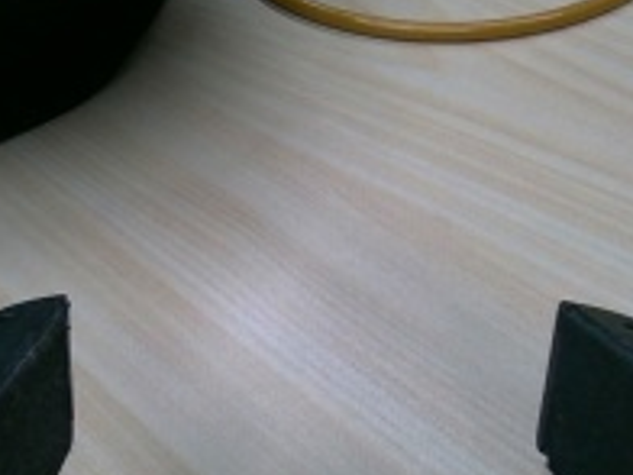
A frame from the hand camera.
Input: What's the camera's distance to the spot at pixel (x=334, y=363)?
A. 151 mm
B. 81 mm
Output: A
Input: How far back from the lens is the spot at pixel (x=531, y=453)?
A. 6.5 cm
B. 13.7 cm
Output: B
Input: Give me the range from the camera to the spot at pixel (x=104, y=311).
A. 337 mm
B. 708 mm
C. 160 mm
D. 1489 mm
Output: C
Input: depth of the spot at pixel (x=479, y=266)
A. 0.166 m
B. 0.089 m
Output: A
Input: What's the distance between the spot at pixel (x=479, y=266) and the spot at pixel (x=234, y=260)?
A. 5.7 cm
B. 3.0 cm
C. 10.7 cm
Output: A
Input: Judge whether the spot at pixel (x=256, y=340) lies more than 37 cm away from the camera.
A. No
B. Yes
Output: A
